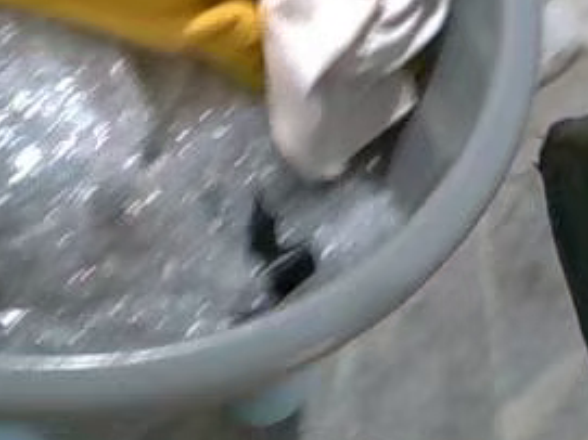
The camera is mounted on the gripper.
What's the range from the camera to pixel 27,92? (Unit: meters)
Answer:
0.228 metres.
From where the camera stands, is pixel 14,81 or pixel 270,27 closer?
Answer:
Looks like pixel 14,81.
please estimate depth for pixel 367,131
(Unit: meters)
Answer:
Roughly 0.326 metres.
Check whether the distance from the camera to pixel 207,137 is below 0.12 metres. Yes or no?
Answer:
No
What depth does the camera see pixel 155,365 at? (Unit: meters)
Answer:
0.221 metres from the camera.
What's the distance to pixel 146,352 from the camera position? (Unit: meters)
Answer:
It's 0.223 metres away.
